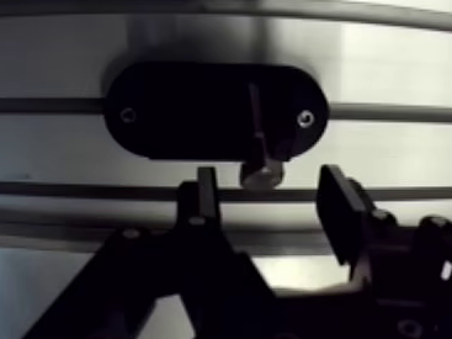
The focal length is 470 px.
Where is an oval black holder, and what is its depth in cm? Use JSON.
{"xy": [170, 114], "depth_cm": 20.9}
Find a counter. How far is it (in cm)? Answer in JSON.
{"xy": [429, 49], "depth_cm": 20.6}
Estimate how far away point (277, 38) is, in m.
0.207
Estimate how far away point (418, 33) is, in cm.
20.3
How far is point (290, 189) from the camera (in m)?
0.247
